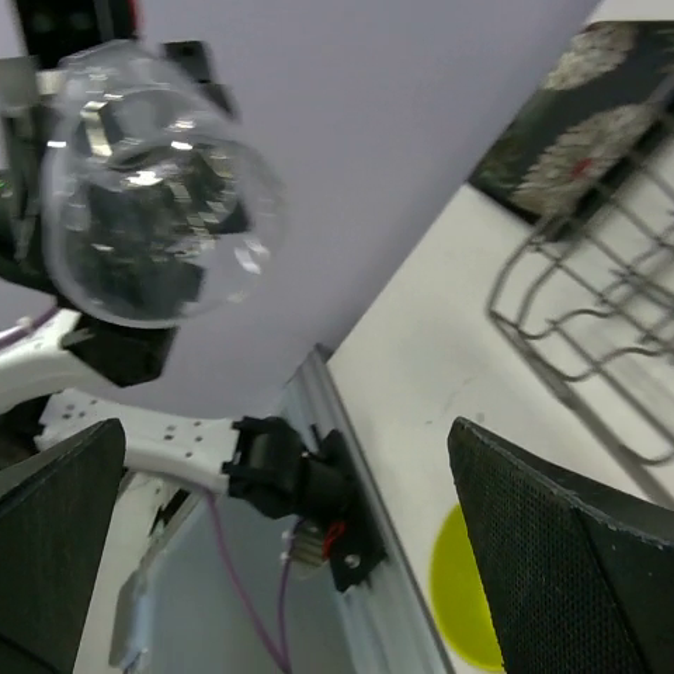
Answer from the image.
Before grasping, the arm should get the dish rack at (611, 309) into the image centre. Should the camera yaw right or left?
right
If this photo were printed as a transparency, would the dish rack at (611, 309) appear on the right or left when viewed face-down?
left
